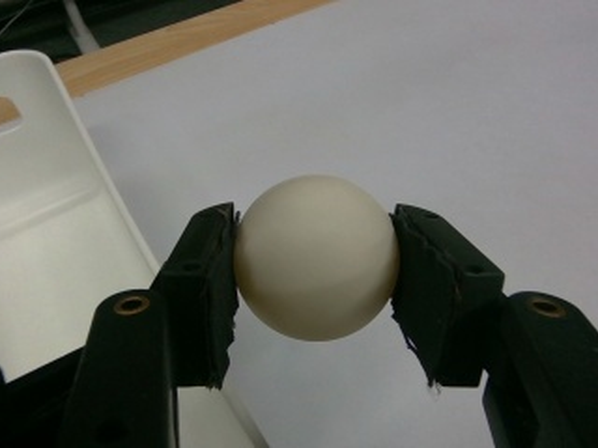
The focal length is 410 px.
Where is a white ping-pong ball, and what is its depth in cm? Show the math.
Location: (316, 241)
Edge pixels: (234, 258), (397, 258)
Size in the image = 397 - 234 = 163 px
Actual size ≈ 3.3 cm
Distance from the camera = focal length · actual size / size in the image = 410 · 3.3 / 163 = 8.3 cm
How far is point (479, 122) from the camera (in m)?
0.32
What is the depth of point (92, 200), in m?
0.28
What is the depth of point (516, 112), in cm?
32.5
